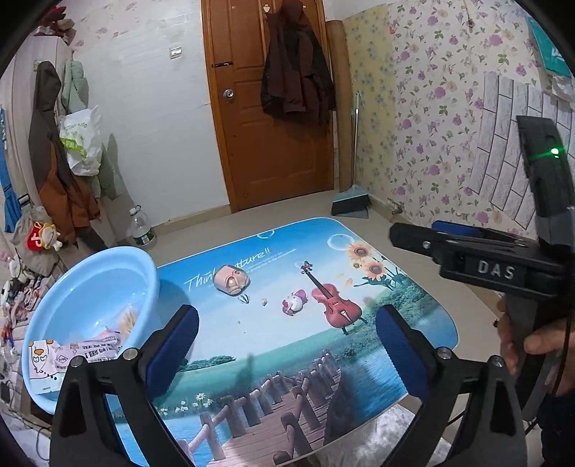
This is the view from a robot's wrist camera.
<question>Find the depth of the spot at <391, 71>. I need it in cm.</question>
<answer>86.1cm</answer>
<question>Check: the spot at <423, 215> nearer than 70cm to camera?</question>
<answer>no</answer>
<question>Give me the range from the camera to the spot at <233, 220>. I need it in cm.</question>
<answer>153.8cm</answer>
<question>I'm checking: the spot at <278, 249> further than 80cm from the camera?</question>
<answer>no</answer>
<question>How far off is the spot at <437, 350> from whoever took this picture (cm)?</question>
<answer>6.2cm</answer>
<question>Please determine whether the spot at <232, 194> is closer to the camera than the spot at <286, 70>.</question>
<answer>no</answer>
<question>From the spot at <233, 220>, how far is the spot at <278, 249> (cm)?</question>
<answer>123.5cm</answer>
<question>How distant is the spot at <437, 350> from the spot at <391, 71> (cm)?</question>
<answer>139.8cm</answer>
